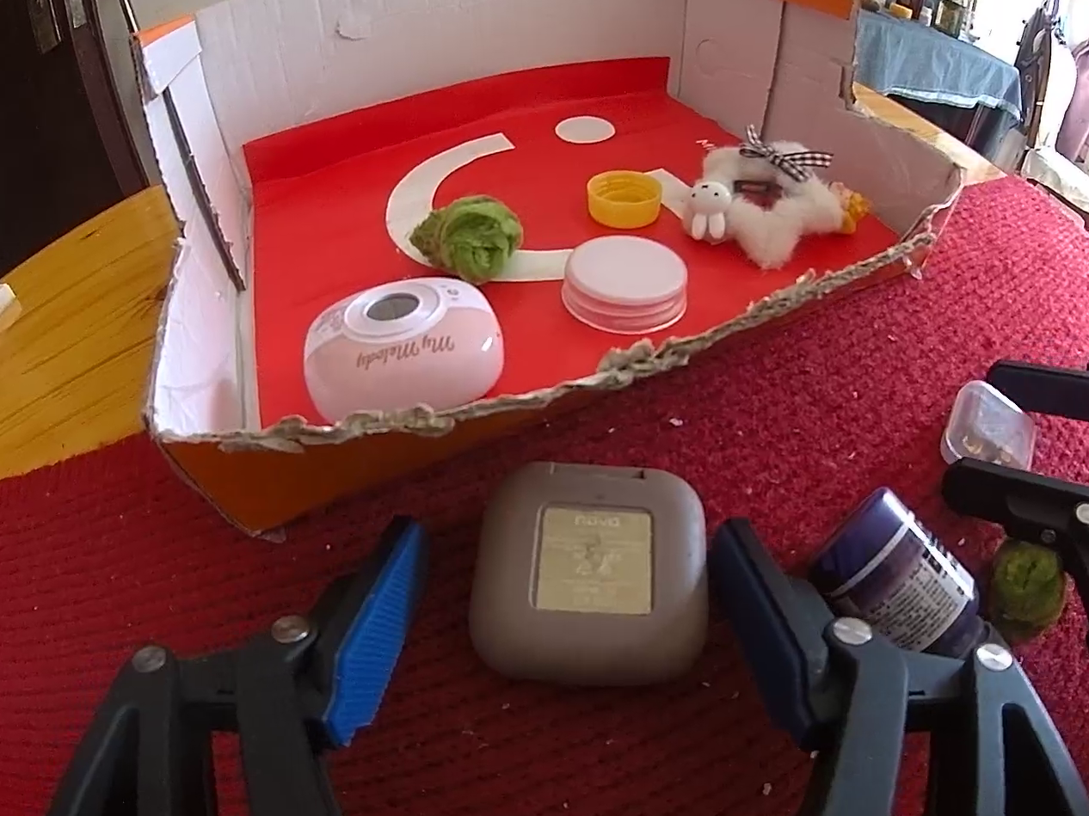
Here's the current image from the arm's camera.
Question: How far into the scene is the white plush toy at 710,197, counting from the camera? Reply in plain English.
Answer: Roughly 17.9 centimetres.

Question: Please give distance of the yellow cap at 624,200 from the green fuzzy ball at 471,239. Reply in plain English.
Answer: Around 8.2 centimetres, point to point.

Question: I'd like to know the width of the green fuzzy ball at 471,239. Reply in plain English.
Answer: 2.9 centimetres or so.

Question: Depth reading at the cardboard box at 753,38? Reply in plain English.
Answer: Looks like 22.4 centimetres.

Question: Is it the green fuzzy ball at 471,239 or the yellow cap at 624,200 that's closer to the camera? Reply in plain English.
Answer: The green fuzzy ball is closer.

